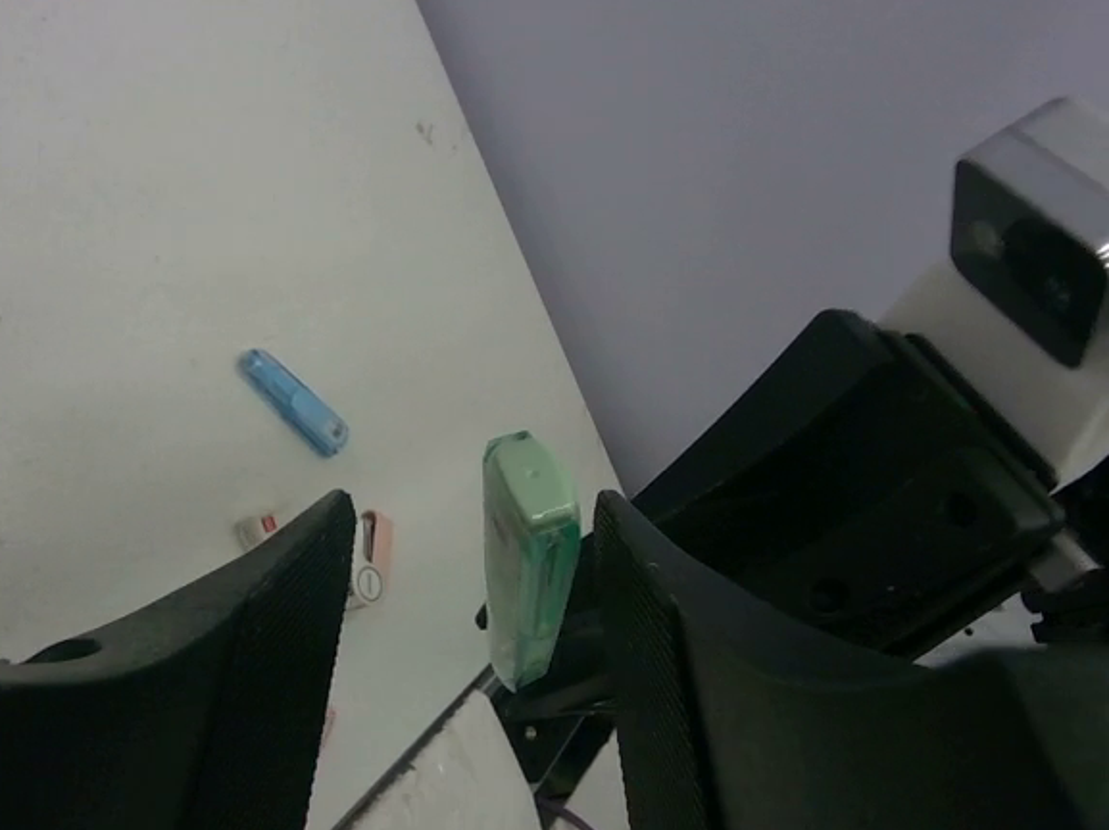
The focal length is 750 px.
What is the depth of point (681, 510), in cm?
19.3
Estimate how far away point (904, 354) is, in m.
0.178
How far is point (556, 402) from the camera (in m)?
0.774
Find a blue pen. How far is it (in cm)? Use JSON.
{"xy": [291, 398], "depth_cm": 46.7}
